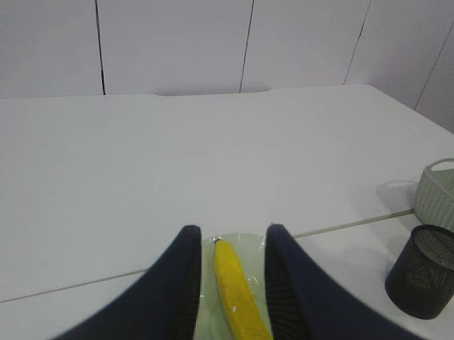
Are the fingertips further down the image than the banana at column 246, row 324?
No.
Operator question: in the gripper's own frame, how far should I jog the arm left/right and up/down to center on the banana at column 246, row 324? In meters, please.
Right 0.018 m; down 0.257 m.
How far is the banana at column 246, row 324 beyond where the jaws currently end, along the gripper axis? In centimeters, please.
~21.4 cm.
